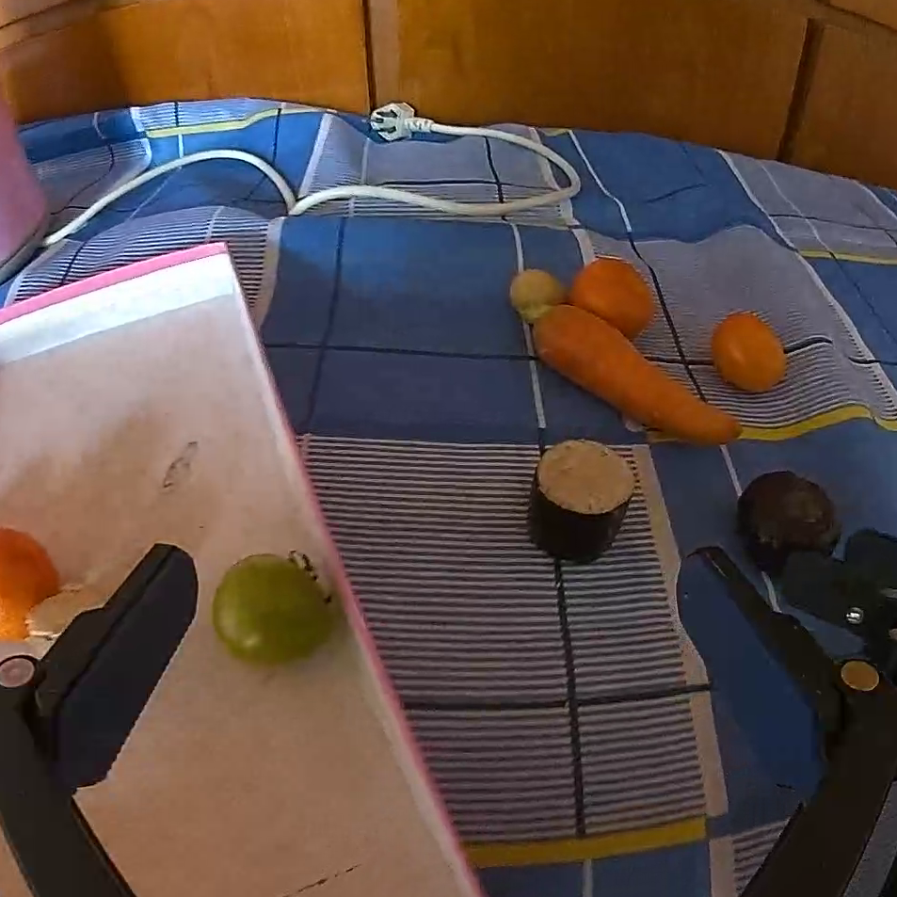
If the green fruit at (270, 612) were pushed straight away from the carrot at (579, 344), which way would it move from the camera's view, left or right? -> Left.
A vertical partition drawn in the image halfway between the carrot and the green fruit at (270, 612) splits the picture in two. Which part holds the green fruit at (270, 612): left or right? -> Left.
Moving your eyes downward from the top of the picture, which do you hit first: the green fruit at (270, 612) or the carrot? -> The carrot.
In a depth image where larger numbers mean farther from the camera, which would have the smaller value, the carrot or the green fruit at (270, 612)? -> The green fruit.
